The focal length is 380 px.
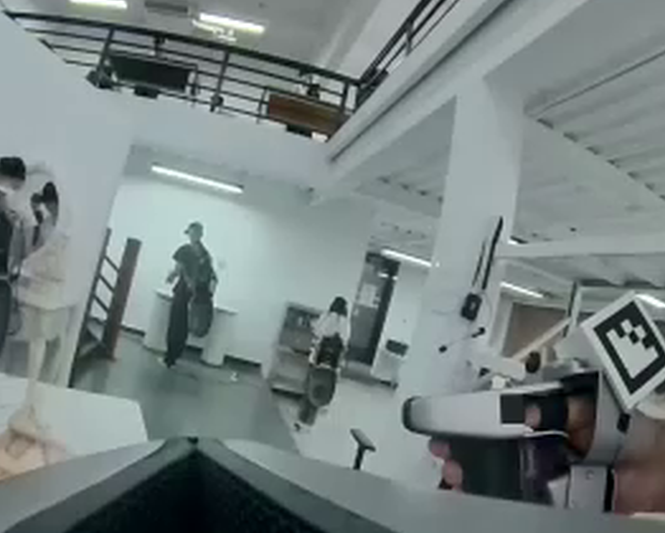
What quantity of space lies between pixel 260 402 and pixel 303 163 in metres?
2.629

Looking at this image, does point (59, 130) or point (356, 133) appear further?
point (356, 133)

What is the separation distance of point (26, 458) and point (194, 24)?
7377mm

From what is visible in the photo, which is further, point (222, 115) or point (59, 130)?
point (222, 115)

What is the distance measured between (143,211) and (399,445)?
13.261 ft

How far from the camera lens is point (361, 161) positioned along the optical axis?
3.332m

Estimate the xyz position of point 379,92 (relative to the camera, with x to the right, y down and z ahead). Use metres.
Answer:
(0.403, -1.286, 2.858)

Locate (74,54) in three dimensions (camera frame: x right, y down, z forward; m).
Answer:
(-2.956, -2.687, 3.576)

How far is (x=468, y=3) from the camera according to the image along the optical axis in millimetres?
1753

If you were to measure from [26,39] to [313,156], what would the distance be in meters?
2.974

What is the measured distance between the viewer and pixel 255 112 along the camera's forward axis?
4103 mm

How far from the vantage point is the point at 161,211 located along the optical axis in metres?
4.484

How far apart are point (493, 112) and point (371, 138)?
1.427 meters

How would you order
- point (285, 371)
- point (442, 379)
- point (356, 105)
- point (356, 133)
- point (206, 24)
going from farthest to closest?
1. point (206, 24)
2. point (285, 371)
3. point (356, 105)
4. point (356, 133)
5. point (442, 379)

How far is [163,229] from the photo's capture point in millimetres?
4492

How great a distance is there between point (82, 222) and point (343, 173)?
2.472m

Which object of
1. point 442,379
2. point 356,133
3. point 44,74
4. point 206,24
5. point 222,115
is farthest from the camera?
point 206,24

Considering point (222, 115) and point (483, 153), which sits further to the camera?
point (222, 115)

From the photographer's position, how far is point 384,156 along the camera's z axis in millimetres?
3117

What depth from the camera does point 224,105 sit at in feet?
13.156

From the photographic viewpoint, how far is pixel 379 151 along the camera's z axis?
9.851ft

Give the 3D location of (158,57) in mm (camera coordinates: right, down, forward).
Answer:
(-1874, -2502, 3813)

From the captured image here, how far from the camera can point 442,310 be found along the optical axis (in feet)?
5.889
